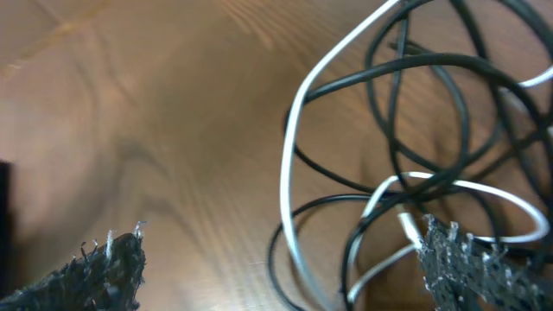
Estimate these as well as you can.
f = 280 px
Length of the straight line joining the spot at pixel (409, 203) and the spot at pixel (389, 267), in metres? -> approximately 0.048 metres
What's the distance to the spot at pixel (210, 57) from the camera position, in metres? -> approximately 0.383 metres
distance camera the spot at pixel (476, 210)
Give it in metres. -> approximately 0.185 metres
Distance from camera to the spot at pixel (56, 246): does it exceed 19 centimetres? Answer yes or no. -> yes
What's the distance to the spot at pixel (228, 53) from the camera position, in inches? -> approximately 14.7 inches
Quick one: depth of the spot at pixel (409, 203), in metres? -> approximately 0.201 metres
